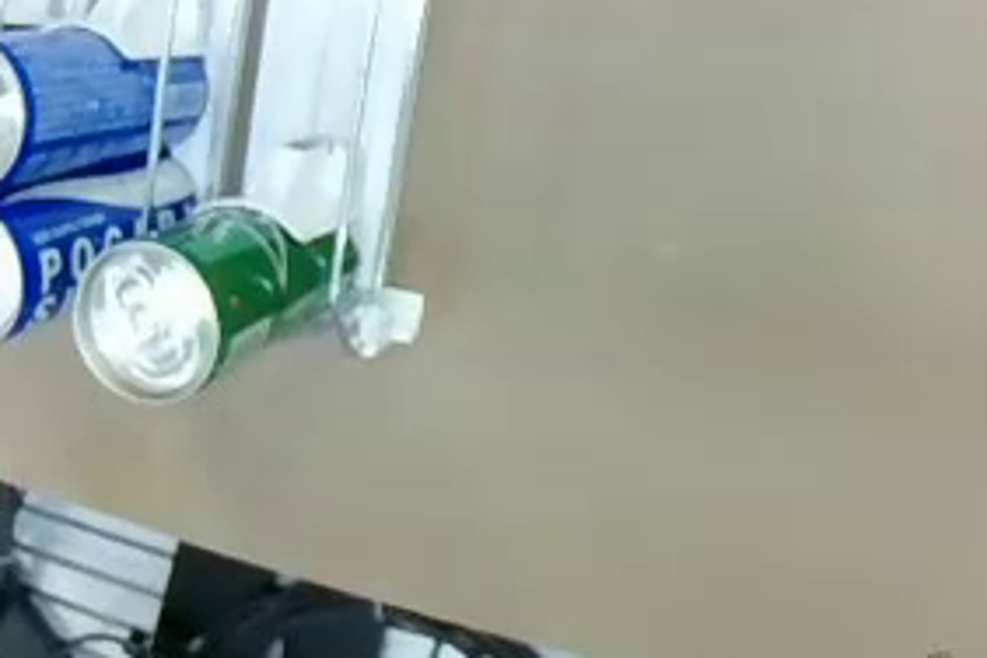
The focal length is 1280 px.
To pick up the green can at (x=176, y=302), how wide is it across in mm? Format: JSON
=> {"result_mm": 44}
